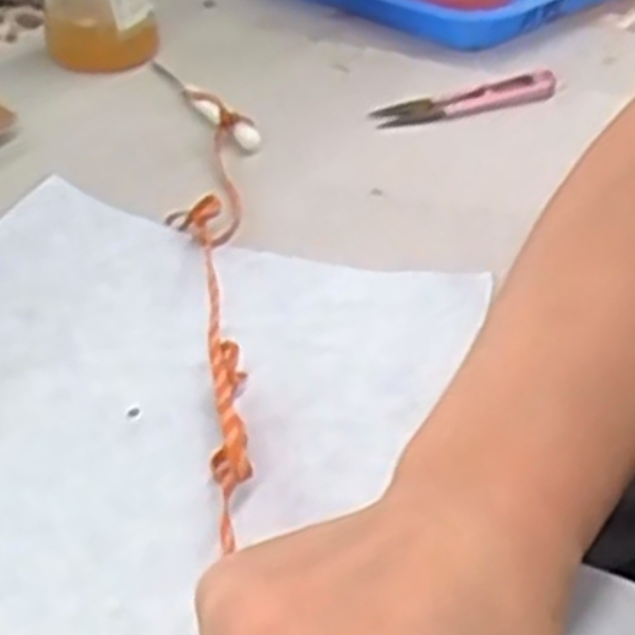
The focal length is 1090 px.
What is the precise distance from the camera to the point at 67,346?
400 mm

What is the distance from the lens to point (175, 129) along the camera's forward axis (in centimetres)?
55.1

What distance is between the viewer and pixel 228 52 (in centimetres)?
65.2

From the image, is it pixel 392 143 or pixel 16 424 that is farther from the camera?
pixel 392 143

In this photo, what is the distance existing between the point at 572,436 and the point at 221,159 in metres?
0.293

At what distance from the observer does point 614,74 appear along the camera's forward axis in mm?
612

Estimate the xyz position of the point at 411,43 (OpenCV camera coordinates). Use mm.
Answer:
(57, -165, 652)

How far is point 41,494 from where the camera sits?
0.344 metres

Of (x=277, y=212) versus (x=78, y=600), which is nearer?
(x=78, y=600)

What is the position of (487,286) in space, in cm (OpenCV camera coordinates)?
(6.6, -1.2, 42.6)

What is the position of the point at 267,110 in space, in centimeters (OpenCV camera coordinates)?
(-2.7, -11.0, 57.5)

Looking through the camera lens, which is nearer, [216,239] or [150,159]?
[216,239]

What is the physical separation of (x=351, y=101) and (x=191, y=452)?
0.927 feet

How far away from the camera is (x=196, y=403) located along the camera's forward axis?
0.381 metres

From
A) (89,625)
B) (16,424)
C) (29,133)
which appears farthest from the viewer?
(29,133)

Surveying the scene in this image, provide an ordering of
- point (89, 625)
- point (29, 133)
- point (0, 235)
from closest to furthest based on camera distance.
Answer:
point (89, 625), point (0, 235), point (29, 133)

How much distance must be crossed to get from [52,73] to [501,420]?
42.4 centimetres

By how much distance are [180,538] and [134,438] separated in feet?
0.162

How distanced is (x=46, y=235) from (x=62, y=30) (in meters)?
0.202

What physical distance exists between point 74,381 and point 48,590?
0.092 meters

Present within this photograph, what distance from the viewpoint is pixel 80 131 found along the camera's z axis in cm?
55.3

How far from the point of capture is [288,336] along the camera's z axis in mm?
410

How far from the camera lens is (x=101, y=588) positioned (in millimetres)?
315
